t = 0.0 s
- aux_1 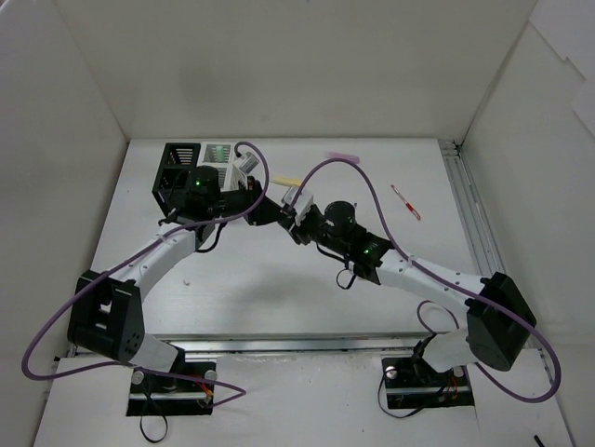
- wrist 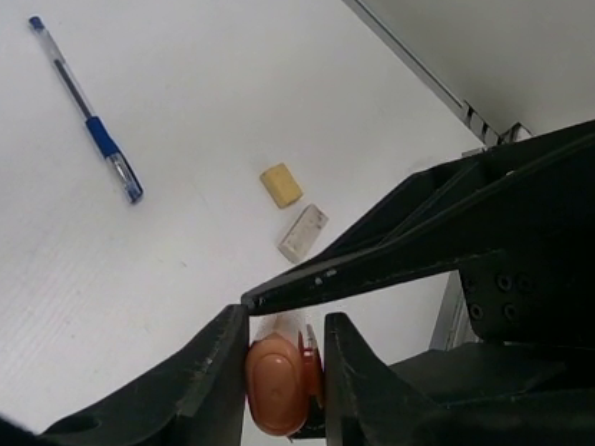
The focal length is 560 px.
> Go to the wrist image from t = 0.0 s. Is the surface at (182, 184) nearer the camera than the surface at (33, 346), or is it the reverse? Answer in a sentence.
Between the surface at (182, 184) and the surface at (33, 346), the one more in the foreground is the surface at (33, 346).
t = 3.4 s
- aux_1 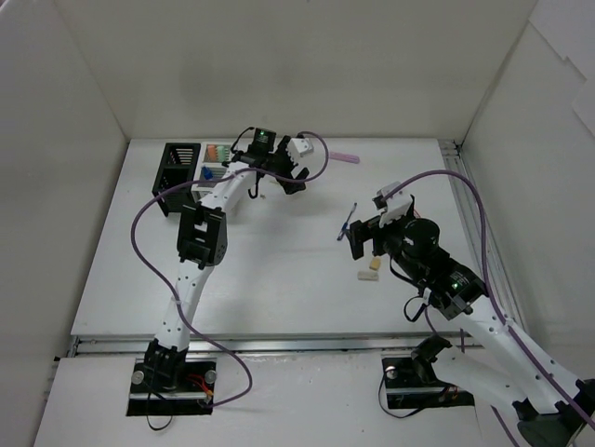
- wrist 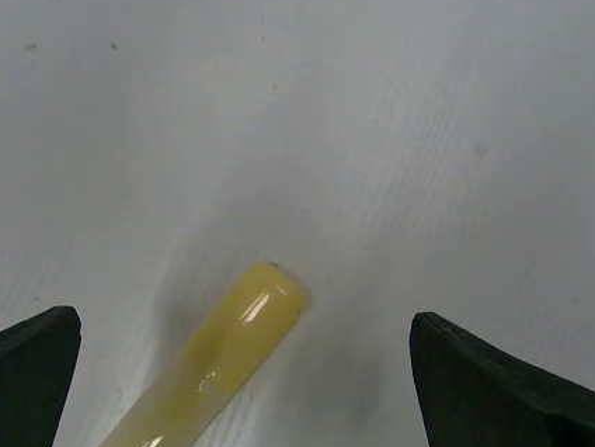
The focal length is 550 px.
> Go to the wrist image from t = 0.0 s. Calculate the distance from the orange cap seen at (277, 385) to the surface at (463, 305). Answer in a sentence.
The distance separating the orange cap seen at (277, 385) and the surface at (463, 305) is roughly 440 millimetres.
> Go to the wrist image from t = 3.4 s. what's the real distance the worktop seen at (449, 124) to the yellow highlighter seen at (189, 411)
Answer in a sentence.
The 3D distance between the worktop seen at (449, 124) and the yellow highlighter seen at (189, 411) comes to 133 millimetres.
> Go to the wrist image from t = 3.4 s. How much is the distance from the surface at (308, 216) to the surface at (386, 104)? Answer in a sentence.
A straight line from the surface at (308, 216) to the surface at (386, 104) would be 49 millimetres long.
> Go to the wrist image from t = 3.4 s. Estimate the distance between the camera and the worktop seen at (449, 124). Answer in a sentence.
The estimated depth of the worktop seen at (449, 124) from the camera is 199 millimetres.
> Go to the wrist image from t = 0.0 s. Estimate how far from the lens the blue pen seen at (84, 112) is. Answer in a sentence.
The depth of the blue pen seen at (84, 112) is 391 millimetres.
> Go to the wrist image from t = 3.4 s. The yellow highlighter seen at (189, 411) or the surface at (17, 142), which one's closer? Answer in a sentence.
Of the surface at (17, 142) and the yellow highlighter seen at (189, 411), the lower depth value goes to the yellow highlighter seen at (189, 411).
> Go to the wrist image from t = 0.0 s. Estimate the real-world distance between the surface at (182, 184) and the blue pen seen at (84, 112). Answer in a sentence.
The direct distance between the surface at (182, 184) and the blue pen seen at (84, 112) works out to 82 millimetres.
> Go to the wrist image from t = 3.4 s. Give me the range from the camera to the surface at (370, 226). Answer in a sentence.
Judging by eye, the surface at (370, 226) is 195 millimetres from the camera.
